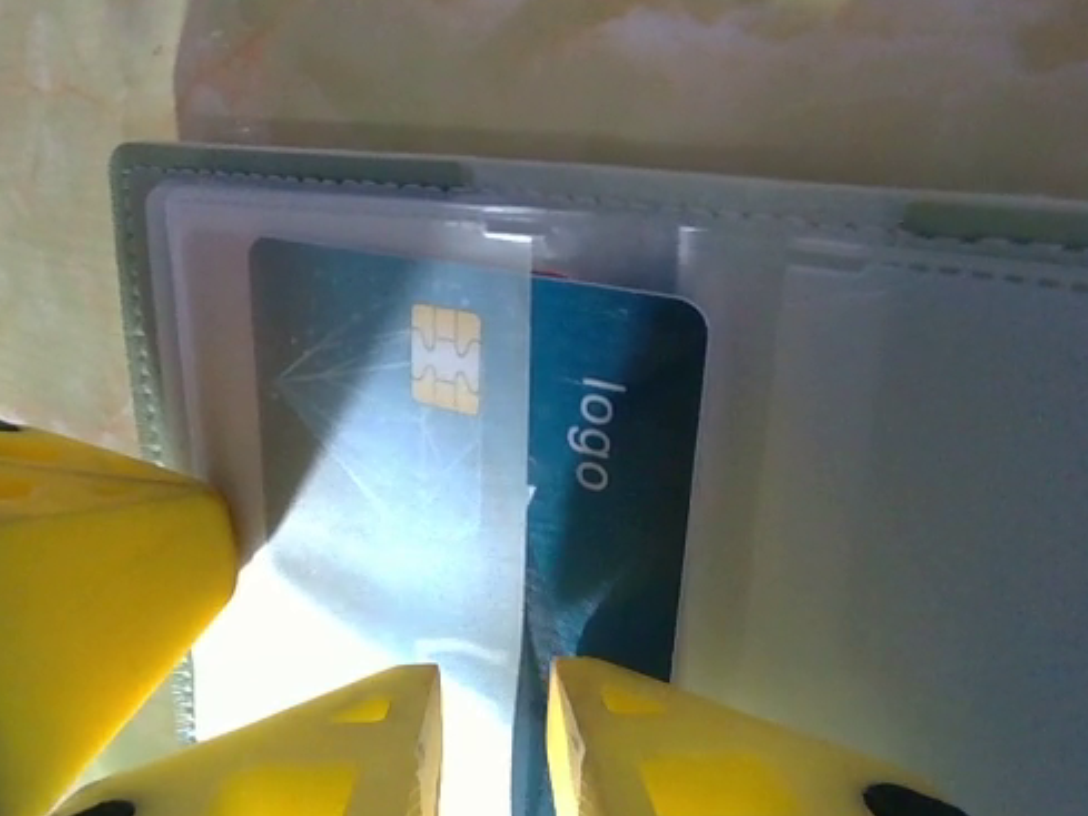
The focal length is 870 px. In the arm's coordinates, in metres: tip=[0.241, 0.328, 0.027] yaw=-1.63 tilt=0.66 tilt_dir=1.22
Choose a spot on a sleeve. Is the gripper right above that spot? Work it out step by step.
Sleeve: at (388, 496)
Where the gripper would land: (526, 678)
Offset right in the picture ≈ -0.018 m
Offset up in the picture ≈ 0.019 m
Picture right, in the arm's axes = (cos(yaw), sin(yaw)) = (cos(-1.63), sin(-1.63)) = (-0.059, -0.998)
Picture up, in the arm's axes = (-sin(yaw), cos(yaw)) = (0.998, -0.059)
Move = offset right × picture right + offset up × picture up = -0.018 × (-0.059, -0.998) + 0.019 × (0.998, -0.059) = (0.020, 0.017) m
Goal = tip + move = (0.241, 0.328) + (0.020, 0.017) = (0.261, 0.345) m
Distance to move = √(0.020² + 0.017²) = 0.026 m
Lined up (within 0.02 m)? 0.026 ≥ 0.02, so no
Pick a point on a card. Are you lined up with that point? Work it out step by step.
Card: at (621, 419)
Where the gripper would land: (526, 678)
Offset right in the picture ≈ 0.011 m
Offset up in the picture ≈ 0.033 m
Picture right, in the arm's axes = (cos(yaw), sin(yaw)) = (cos(-1.63), sin(-1.63)) = (-0.059, -0.998)
Picture up, in the arm's axes = (-sin(yaw), cos(yaw)) = (0.998, -0.059)
Move = offset right × picture right + offset up × picture up = 0.011 × (-0.059, -0.998) + 0.033 × (0.998, -0.059) = (0.032, -0.013) m
Goal = tip + move = (0.241, 0.328) + (0.032, -0.013) = (0.273, 0.315) m
Distance to move = √(0.032² + (-0.013)²) = 0.035 m
Lined up (within 0.02 m)? 0.035 ≥ 0.02, so no
